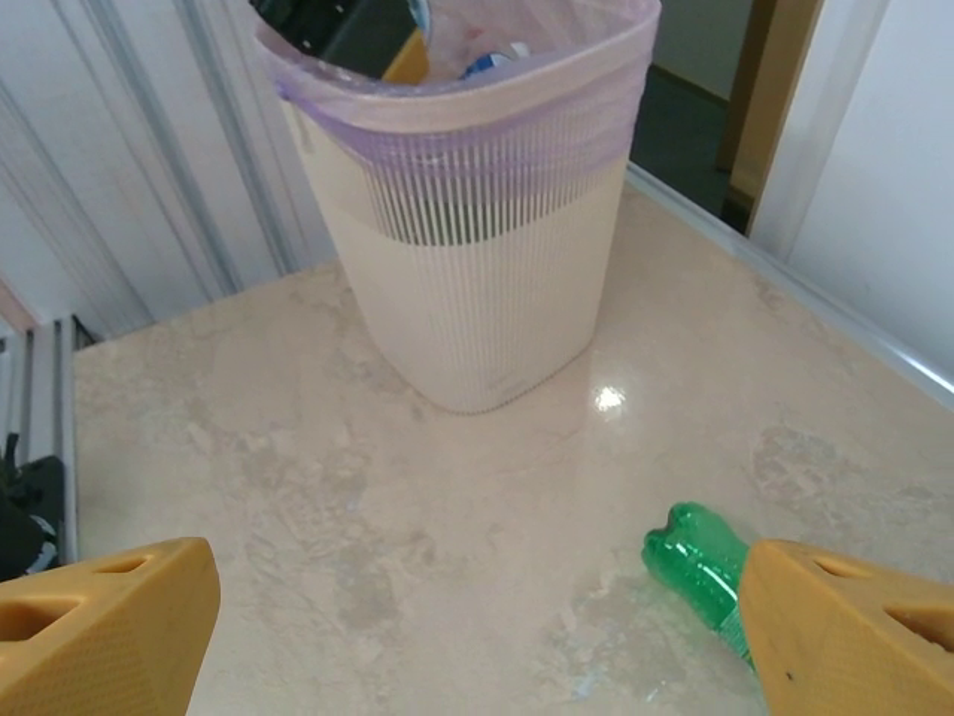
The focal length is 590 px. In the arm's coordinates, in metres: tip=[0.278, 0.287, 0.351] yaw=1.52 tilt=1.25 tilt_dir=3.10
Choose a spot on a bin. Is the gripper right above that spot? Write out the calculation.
Bin: at (477, 269)
Spot straight below the gripper: below the picture
Error right in the picture ≈ -0.009 m
Error up in the picture ≈ 0.278 m
Picture right, in the arm's axes = (cos(yaw), sin(yaw)) = (cos(1.52), sin(1.52)) = (0.051, 0.999)
Picture up, in the arm's axes = (-sin(yaw), cos(yaw)) = (-0.999, 0.051)
Move = error right · picture right + error up · picture up = -0.009 · (0.051, 0.999) + 0.278 · (-0.999, 0.051) = (-0.278, 0.005) m
New position = tip + move = (0.278, 0.287) + (-0.278, 0.005) = (0.000, 0.292) m
Length of the move = √((-0.278)² + 0.005²) = 0.278 m
Lined up (within 0.02 m)? 0.278 ≥ 0.02, so no
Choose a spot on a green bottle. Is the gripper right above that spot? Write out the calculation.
Green bottle: at (701, 573)
Spot straight below the gripper: below the picture
Error right in the picture ≈ 0.128 m
Error up in the picture ≈ 0.122 m
Picture right, in the arm's axes = (cos(yaw), sin(yaw)) = (cos(1.52), sin(1.52)) = (0.051, 0.999)
Picture up, in the arm's axes = (-sin(yaw), cos(yaw)) = (-0.999, 0.051)
Move = error right · picture right + error up · picture up = 0.128 · (0.051, 0.999) + 0.122 · (-0.999, 0.051) = (-0.115, 0.134) m
New position = tip + move = (0.278, 0.287) + (-0.115, 0.134) = (0.163, 0.421) m
Length of the move = √((-0.115)² + 0.134²) = 0.177 m
Lined up (within 0.02 m)? 0.177 ≥ 0.02, so no
